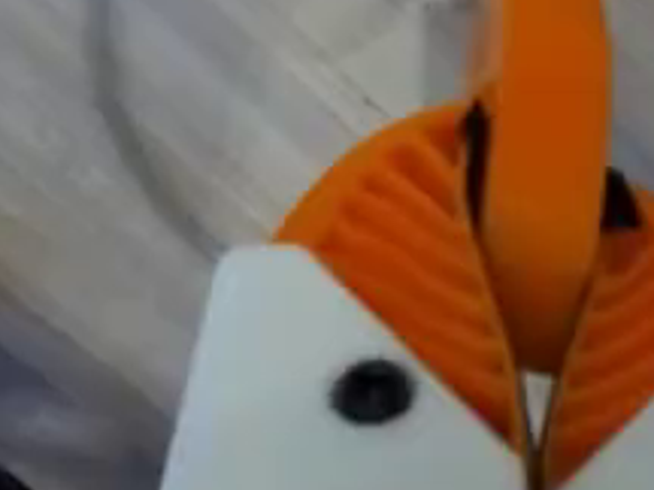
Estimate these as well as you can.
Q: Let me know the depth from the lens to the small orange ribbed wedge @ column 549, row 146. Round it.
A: 17 centimeters.
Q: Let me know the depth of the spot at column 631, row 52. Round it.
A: 25 centimeters.
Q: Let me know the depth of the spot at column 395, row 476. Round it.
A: 13 centimeters.
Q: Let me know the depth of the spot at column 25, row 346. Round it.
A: 34 centimeters.
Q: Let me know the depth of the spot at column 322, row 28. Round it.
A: 26 centimeters.
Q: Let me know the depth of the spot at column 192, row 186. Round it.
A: 30 centimeters.
